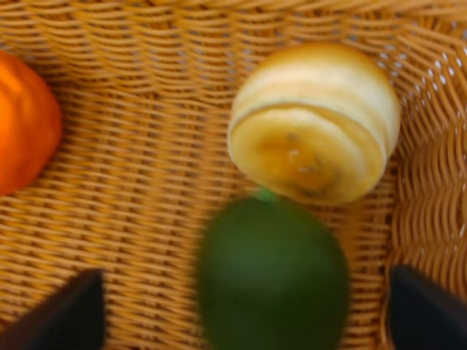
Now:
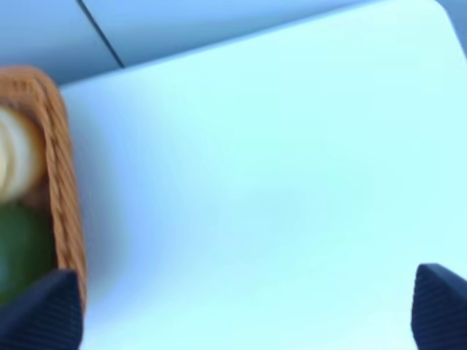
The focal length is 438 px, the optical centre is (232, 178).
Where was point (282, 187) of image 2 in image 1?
out of view
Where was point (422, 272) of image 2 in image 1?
on the gripper
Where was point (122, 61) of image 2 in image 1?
out of view
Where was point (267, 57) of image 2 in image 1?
out of view
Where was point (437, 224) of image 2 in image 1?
out of view
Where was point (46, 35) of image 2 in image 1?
out of view
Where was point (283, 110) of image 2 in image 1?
out of view
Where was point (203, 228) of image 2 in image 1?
out of view
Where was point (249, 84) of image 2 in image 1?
out of view
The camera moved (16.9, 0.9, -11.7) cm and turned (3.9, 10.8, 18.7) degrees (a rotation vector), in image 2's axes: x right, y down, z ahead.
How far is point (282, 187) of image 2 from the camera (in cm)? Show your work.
Same point in image 1: out of view, so can't triangulate
Depth by eye ≈ 34.2 cm
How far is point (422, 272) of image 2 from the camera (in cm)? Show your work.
Same point in image 1: it moves with the camera, so can't triangulate
Depth by eye ≈ 11.3 cm
